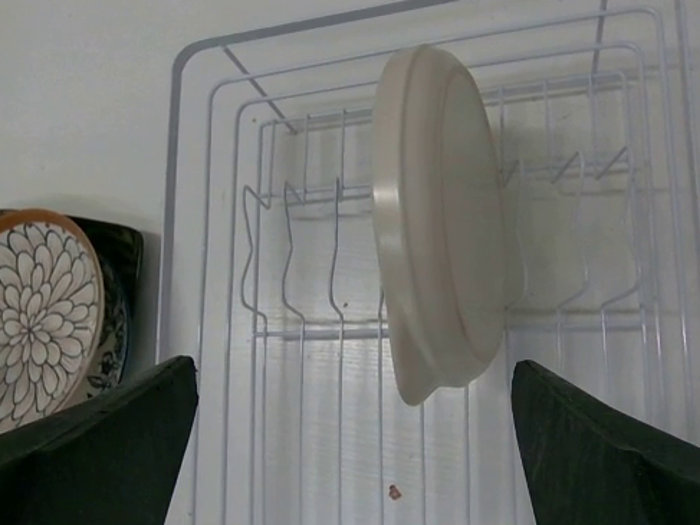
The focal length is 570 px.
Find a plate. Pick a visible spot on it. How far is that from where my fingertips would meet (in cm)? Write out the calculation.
Where the fingertips would meet: at (351, 372), depth: about 14.9 cm
Plate: at (439, 223), depth: about 23.3 cm
Forward = object depth - fingertip depth = 23.3 - 14.9 = 8.4 cm
Right of the fingertips: about 3.3 cm
Down from the fingertips: about -5.0 cm
Distance = sqrt(forward^2 + right^2 + down^2) = sqrt(8.4^2 + 3.3^2 + (-5.0)^2) = 10.3 cm
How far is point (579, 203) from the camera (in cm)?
39.5
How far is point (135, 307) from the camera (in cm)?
48.6
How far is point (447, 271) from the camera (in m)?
0.24
